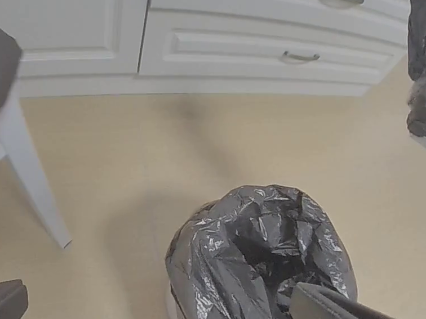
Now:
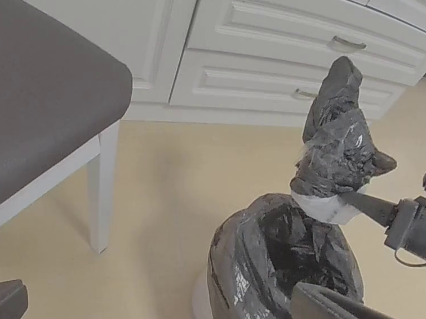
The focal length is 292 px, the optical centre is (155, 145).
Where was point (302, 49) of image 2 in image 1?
[289, 4]
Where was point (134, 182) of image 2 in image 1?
[101, 164]
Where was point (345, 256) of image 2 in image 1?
[337, 254]
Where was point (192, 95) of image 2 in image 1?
[163, 63]
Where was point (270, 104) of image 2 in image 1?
[256, 69]
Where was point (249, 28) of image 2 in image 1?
out of view
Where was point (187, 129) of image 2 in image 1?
[163, 101]
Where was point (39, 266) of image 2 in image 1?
out of view
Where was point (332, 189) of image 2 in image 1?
moved
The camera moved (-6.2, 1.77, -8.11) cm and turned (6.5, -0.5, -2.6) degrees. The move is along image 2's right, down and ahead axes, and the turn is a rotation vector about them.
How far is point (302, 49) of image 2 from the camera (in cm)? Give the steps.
Match in image 1: (289, 4)
Lens distortion: too large to triangulate
Estimated depth ≈ 62.5 cm
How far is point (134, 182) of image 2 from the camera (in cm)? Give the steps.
Match in image 1: (101, 164)
Lens distortion: small
Without the rotation = (101, 164) rotated by (-6.5, 0.5, 2.6) degrees = (101, 195)
Parallax in x = 101 - 134 = -33 px
Pixels from centre = 101 - 155 = -54 px
Depth = (focal length * move right - pixels from centre * move ahead) / parallax = (292 * (-6.2) - (-54) * (-8.11)) / (-33) = (-1810.4 - 437.94) / (-33) = -2248.34 / (-33) = 68.1 cm
